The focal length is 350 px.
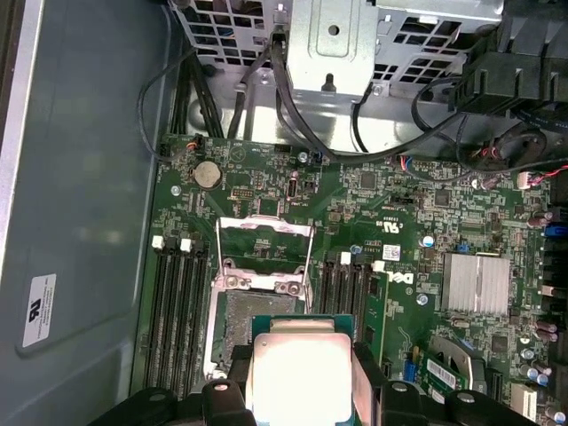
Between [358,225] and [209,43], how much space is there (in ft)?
0.57

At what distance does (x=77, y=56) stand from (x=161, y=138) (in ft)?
0.38

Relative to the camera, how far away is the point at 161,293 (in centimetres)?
26.1

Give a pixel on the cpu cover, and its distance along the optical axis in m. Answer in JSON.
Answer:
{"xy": [265, 224], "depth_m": 0.260}

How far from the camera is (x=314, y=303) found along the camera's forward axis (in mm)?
263

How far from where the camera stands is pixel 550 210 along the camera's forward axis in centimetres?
26.5

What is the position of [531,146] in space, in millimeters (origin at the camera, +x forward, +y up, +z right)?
(267, 53, 191)

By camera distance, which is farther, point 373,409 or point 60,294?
point 60,294

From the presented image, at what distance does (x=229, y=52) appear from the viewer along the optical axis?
265 millimetres

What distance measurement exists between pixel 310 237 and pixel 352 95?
108 mm

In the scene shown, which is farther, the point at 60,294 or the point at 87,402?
the point at 87,402

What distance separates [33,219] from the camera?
0.471 ft

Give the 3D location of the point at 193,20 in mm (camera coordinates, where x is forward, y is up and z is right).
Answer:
(229, 128, -58)

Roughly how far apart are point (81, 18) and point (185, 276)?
172 mm

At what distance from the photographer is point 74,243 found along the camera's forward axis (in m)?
0.18

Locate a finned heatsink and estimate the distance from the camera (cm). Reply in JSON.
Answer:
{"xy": [478, 285], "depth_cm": 25.6}

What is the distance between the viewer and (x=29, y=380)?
15.3cm

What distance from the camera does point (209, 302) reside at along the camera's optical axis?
0.26 m

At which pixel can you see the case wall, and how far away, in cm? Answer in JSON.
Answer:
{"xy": [80, 177], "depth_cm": 17.3}

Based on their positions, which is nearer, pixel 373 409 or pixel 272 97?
pixel 373 409
